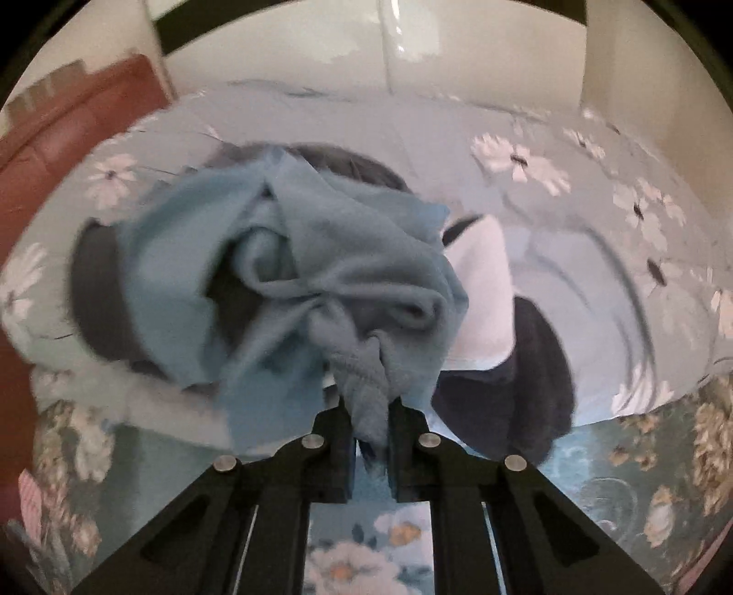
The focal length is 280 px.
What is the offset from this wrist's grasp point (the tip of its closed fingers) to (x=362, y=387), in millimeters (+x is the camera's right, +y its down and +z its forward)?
(-2, -9, -25)

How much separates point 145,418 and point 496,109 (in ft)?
3.45

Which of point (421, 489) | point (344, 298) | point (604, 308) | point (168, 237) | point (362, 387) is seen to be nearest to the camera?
point (421, 489)

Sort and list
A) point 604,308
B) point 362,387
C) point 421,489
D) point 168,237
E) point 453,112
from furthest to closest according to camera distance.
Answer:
point 453,112 > point 604,308 > point 168,237 > point 362,387 > point 421,489

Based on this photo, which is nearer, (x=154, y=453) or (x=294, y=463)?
(x=294, y=463)

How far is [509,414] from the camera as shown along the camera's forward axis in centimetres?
18.3

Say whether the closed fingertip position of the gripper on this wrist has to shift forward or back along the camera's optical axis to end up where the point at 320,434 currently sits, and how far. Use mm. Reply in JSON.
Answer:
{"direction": "back", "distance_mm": 43}

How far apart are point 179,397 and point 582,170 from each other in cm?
75.4

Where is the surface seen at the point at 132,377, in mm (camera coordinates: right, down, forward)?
(-278, 76, 246)

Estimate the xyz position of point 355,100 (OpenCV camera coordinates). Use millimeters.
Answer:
(-33, -695, 727)

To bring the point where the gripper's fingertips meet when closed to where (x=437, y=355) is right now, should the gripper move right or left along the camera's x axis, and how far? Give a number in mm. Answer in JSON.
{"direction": "right", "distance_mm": 31}

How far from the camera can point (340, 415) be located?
9.5cm

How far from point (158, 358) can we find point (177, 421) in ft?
0.33

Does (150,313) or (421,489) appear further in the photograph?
(150,313)

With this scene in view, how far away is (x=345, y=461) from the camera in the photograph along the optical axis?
0.07 m

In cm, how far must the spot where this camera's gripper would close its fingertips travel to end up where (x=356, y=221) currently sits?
8.4

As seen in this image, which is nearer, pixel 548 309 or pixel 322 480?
pixel 322 480

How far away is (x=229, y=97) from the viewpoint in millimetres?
614

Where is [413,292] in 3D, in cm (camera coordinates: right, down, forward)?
(2.2, -0.9, 12.5)

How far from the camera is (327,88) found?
0.84m

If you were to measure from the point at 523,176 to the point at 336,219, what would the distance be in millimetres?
419

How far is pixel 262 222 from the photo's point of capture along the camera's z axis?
6.28 inches

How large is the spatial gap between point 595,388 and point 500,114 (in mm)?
755

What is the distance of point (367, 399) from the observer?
0.10 m

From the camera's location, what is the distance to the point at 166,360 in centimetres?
19.1

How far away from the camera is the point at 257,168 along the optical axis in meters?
0.16

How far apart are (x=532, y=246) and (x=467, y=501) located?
0.31m
